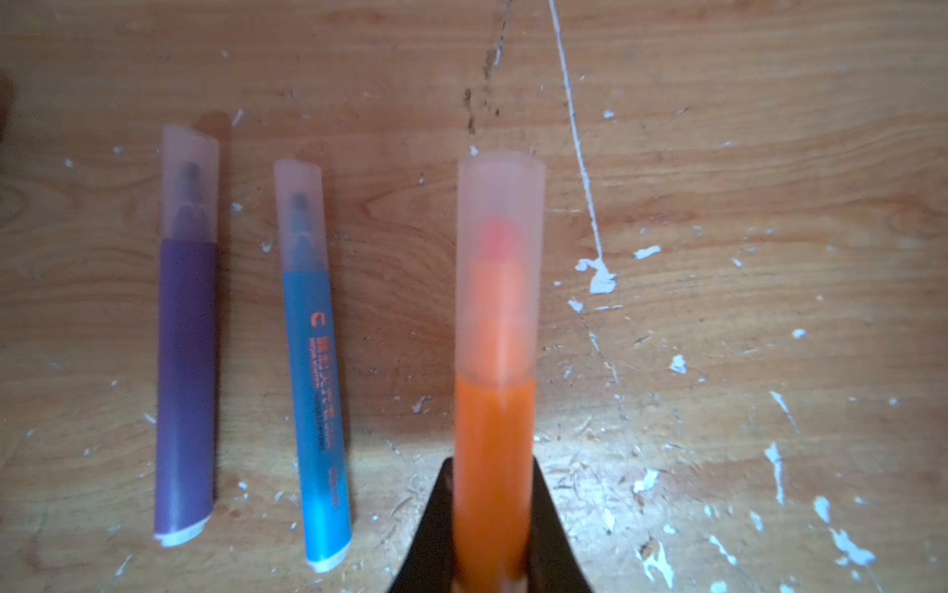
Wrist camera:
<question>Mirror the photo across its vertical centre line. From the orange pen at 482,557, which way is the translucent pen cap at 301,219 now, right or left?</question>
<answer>right</answer>
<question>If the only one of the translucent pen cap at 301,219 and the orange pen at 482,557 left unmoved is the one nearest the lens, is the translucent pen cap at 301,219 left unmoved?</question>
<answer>no</answer>
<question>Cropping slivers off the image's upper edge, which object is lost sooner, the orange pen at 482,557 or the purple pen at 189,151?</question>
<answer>the purple pen</answer>
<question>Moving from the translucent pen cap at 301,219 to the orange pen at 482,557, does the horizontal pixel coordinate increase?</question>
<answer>yes</answer>
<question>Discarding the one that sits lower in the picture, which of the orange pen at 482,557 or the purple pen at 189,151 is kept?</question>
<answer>the purple pen</answer>
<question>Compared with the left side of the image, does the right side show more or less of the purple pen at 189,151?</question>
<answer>less</answer>
